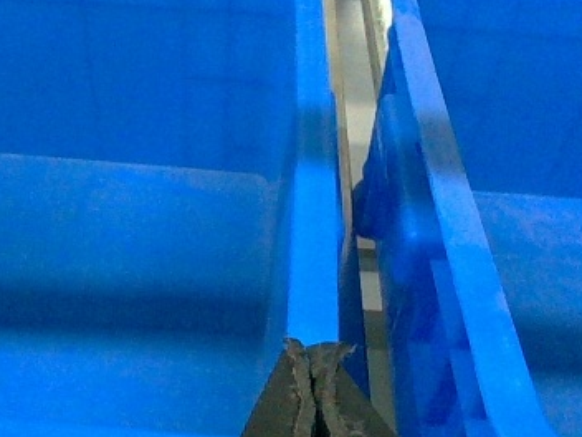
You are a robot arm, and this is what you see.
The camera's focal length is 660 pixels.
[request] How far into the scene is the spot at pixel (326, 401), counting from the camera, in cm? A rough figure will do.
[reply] 9 cm
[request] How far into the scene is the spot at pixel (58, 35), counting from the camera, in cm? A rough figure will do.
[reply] 41 cm
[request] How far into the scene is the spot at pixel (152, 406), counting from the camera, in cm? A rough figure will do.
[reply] 35 cm
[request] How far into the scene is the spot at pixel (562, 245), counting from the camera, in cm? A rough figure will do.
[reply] 47 cm
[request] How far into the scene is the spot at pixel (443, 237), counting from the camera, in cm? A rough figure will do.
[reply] 23 cm
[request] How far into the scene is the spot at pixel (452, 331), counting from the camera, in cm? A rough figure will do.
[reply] 22 cm
